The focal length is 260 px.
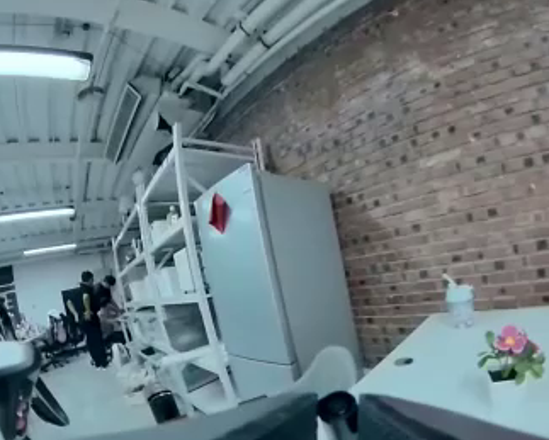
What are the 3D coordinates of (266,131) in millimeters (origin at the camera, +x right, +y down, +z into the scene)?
(-79, -680, 2007)

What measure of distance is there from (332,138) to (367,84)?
37.9cm

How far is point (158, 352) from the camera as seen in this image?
8.288 feet

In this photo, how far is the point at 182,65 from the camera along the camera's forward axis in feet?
7.23

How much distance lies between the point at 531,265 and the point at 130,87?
285.9 cm

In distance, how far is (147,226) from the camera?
2.21m

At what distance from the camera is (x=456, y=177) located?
99.1 centimetres

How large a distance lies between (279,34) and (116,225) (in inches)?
210.70

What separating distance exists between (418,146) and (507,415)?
1177 millimetres

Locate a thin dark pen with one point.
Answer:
(342, 422)

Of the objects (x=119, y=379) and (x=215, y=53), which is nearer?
(x=215, y=53)

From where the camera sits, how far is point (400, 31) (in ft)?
3.90

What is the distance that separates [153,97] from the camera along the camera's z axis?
214.3 centimetres

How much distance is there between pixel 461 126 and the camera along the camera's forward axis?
3.186ft

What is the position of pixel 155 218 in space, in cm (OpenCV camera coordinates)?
(-118.1, -3.7, 257.2)

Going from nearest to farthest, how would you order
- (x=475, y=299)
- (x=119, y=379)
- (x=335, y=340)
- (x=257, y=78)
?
(x=475, y=299), (x=335, y=340), (x=257, y=78), (x=119, y=379)

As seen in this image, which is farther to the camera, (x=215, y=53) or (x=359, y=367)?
(x=215, y=53)

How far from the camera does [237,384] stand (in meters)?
1.27
